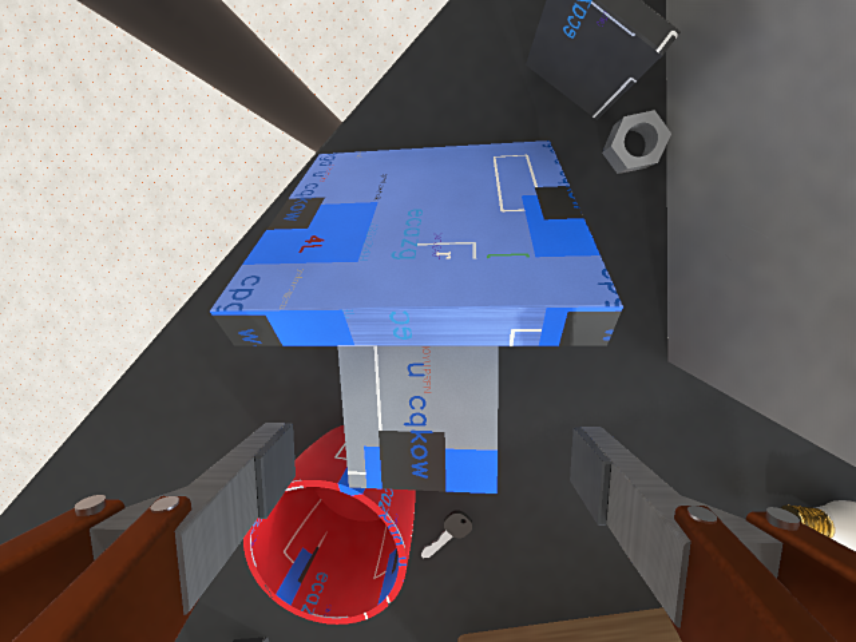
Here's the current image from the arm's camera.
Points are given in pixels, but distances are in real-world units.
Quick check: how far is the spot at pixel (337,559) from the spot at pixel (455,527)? 0.081 m
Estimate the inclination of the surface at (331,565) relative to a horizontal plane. 87 deg
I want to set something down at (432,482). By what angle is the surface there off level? 0 deg
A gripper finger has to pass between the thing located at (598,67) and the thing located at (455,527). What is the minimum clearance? 0.261 m
